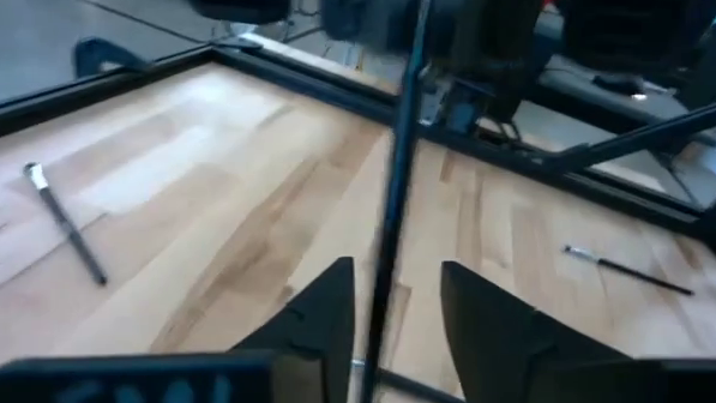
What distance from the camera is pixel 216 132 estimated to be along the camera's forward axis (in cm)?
41.1

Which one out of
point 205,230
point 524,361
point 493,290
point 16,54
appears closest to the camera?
point 524,361

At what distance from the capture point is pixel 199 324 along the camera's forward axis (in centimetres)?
23.5

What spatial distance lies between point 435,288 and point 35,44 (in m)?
2.78

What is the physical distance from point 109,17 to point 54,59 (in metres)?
0.84

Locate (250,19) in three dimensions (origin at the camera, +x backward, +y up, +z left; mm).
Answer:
(-152, 70, 42)

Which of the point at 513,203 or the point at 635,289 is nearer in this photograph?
the point at 635,289

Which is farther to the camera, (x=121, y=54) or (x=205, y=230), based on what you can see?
(x=121, y=54)

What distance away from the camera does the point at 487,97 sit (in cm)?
50.8

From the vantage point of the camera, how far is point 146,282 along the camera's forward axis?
0.25 m

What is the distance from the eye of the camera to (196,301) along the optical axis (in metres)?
0.25

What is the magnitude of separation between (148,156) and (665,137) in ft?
1.81

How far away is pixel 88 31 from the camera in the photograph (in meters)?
2.50

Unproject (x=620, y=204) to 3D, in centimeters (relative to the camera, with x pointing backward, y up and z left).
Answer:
(-49.8, -0.4, -34.6)

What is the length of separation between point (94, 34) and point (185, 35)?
0.55m

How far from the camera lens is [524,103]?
766 millimetres

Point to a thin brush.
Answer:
(393,194)

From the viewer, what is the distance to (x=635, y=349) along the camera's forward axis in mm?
305
